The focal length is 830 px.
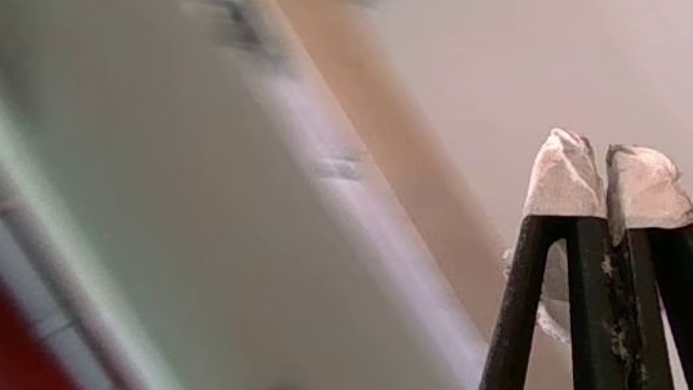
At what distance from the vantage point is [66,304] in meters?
0.779

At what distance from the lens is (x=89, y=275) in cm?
72.2

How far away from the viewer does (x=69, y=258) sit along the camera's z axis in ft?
2.393

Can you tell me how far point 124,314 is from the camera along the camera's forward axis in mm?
706
